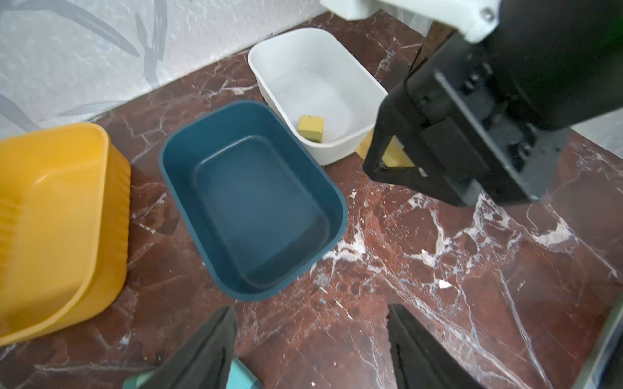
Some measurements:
Input: Is 0.38 m more than the distance from the fingertips to the teal plug?
Options: Yes | No
Output: Yes
Input: Is 0.4 m more than the distance from the fingertips to the dark blue box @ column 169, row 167?
Options: Yes | No
Output: Yes
